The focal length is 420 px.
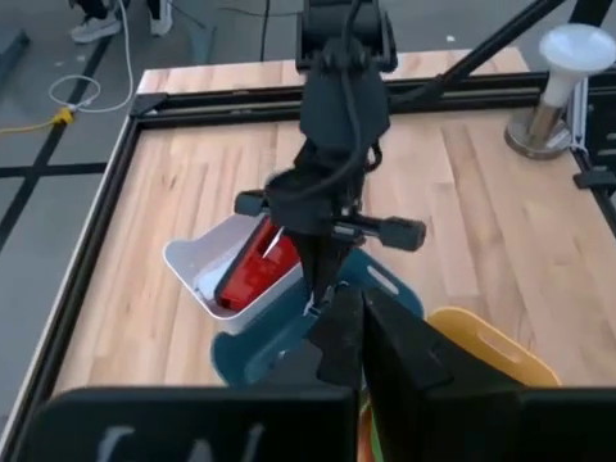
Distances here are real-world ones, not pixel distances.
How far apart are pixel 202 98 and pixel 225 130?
3.54 inches

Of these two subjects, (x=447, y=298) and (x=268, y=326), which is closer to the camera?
(x=268, y=326)

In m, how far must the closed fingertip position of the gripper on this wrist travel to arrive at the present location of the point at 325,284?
0.297

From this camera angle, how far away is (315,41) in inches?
13.66

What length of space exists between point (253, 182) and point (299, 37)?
0.338 metres

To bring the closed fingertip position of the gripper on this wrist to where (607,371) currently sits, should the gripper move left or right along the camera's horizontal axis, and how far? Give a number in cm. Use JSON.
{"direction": "right", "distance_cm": 32.5}

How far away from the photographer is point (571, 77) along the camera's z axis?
0.548 meters

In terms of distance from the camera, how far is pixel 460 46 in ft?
7.628

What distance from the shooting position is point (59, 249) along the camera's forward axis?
5.594 ft

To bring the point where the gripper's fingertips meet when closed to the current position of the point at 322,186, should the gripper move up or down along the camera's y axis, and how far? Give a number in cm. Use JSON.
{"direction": "up", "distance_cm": 5.4}

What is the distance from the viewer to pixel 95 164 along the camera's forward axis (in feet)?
6.531

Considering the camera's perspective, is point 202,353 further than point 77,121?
No

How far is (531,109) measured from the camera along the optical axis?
0.693 meters

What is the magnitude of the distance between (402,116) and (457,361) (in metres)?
0.716

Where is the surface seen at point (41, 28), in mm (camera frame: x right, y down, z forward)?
(-1761, -1339, 2809)

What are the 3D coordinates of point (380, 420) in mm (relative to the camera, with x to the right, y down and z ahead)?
(15, 39, 84)

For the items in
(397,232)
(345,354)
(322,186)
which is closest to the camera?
(345,354)

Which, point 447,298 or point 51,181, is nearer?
point 447,298

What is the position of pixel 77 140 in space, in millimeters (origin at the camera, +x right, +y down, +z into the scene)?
(-1146, -451, 2108)

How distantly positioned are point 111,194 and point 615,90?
0.861 m

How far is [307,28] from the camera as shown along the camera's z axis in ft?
1.132

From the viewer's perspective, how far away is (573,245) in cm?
54.9

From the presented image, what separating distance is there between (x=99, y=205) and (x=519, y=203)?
633mm

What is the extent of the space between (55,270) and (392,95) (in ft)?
4.939

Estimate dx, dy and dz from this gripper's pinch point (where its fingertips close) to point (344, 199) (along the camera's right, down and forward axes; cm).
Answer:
(1.6, -4.6, 23.1)

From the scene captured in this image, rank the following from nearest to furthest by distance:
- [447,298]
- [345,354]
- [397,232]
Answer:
[345,354] → [397,232] → [447,298]

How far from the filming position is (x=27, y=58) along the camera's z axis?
2.616 metres
